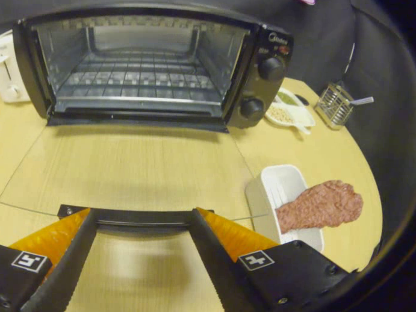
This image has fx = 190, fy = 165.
depth of the oven door at (126, 170)
22.2 centimeters.
is the spot at pixel (272, 65) nearer to camera compared to the spot at pixel (99, 16)
Nope.
From the camera's point of view, how much farther is the spot at pixel (208, 40) than the spot at pixel (239, 55)?
8.1 centimeters.
How much distance lies between the oven door at (126, 170) and the spot at pixel (216, 143), point to point?
13.9 centimeters.
Is the distance from the camera to the spot at pixel (216, 143) smaller than the distance from the camera to the spot at pixel (47, 60)?
Nope.
Camera distance of the spot at pixel (95, 90)?
23.8 centimeters.
If I drew a straight line from the spot at pixel (47, 60) to the spot at pixel (208, 40), how long would it be?
26.6 centimeters.
